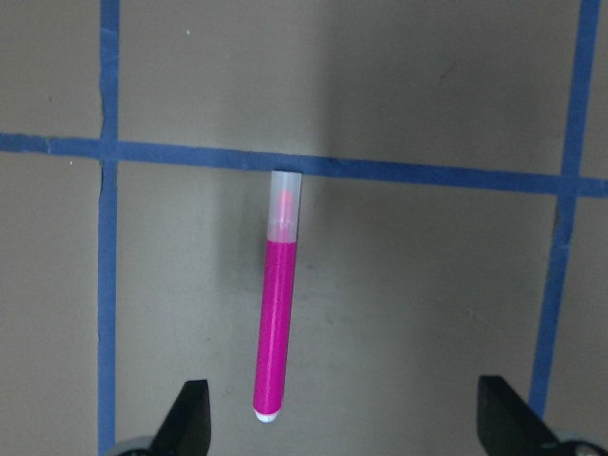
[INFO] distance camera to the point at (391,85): 224 mm
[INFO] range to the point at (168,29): 221 mm
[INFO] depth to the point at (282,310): 231 mm
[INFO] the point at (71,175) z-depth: 232 mm
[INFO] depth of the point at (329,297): 240 mm
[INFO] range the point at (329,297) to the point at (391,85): 116 mm
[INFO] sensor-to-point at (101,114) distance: 228 mm
